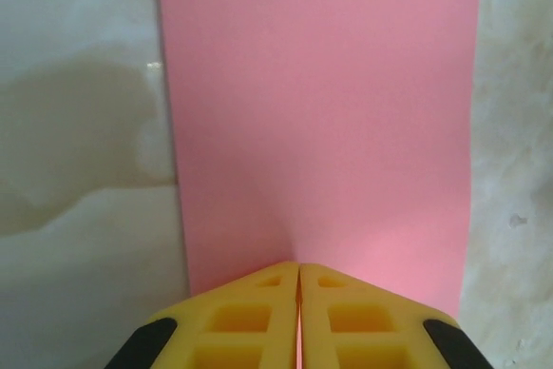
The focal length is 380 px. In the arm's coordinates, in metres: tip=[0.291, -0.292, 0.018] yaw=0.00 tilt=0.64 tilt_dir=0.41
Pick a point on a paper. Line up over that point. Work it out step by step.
Paper: pixel (319, 29)
Going straight down, the gripper lands at: (293, 273)
Gap right in the picture ≈ 0.007 m
Gap up in the picture ≈ 0.061 m
Picture right, in the arm's axes = (cos(yaw), sin(yaw)) = (cos(0.00), sin(0.00)) = (1.000, 0.000)
Picture up, in the arm's axes = (-sin(yaw), cos(yaw)) = (0.000, 1.000)
Move = gap right × picture right + gap up × picture up = 0.007 × (1.000, 0.000) + 0.061 × (0.000, 1.000) = (0.007, 0.061) m
Goal = tip + move = (0.291, -0.292) + (0.007, 0.061) = (0.298, -0.231) m
Length of the move = √(0.007² + 0.061²) = 0.061 m
Lined up before the move (within 0.02 m)? 0.061 ≥ 0.02, so no
